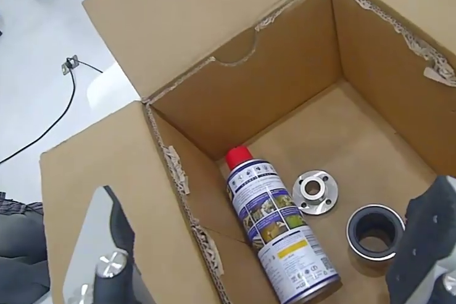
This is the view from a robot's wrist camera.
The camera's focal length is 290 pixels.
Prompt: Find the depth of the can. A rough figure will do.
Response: 30 cm

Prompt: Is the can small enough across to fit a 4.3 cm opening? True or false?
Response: false

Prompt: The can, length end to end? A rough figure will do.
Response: 20 cm

